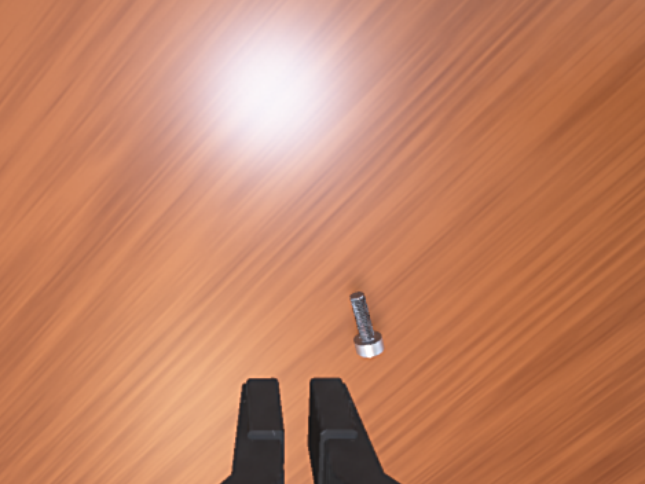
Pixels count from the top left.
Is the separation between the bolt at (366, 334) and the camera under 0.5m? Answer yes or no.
Yes.
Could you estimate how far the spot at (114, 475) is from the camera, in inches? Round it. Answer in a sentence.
Measured from the camera, the spot at (114, 475) is 10in away.
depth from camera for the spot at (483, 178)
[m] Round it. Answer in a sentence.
The spot at (483, 178) has a depth from the camera of 0.24m.
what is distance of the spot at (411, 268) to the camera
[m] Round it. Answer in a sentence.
The spot at (411, 268) lies at roughly 0.25m from the camera.
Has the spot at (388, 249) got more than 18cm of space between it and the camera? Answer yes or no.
Yes.
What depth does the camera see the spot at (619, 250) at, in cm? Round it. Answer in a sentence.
From the viewpoint of this photo, the spot at (619, 250) is 25cm away.
